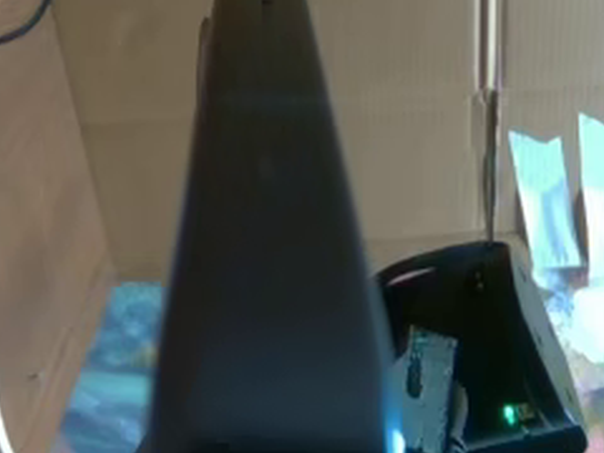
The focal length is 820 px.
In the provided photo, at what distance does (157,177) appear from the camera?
0.907 metres

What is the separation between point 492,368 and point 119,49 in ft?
2.193

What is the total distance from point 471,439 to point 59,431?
0.597 m

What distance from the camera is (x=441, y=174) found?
0.895 m

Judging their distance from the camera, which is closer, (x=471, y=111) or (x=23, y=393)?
(x=23, y=393)

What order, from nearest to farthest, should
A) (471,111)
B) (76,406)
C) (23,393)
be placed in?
1. (23,393)
2. (471,111)
3. (76,406)

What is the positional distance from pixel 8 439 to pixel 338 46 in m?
0.477

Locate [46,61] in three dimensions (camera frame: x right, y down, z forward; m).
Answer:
(-0.255, -0.164, 0.782)

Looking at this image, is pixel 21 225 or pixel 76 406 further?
pixel 76 406

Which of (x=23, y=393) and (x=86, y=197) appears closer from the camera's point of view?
(x=23, y=393)

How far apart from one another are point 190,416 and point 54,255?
2.483 feet

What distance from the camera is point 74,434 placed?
3.579 ft

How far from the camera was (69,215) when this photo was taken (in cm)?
82.7

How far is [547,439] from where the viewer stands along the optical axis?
26.1cm

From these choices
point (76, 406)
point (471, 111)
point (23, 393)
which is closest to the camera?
point (23, 393)

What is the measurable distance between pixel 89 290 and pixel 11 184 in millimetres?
212

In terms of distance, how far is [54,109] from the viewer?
79.2cm

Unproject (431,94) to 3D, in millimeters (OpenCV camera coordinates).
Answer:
(128, -135, 844)

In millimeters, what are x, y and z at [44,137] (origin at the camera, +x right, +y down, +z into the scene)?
(-250, -86, 765)

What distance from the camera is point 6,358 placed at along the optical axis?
2.170ft

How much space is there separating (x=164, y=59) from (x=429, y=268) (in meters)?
0.626

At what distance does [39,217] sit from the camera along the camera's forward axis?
743 mm

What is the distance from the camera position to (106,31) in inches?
32.04
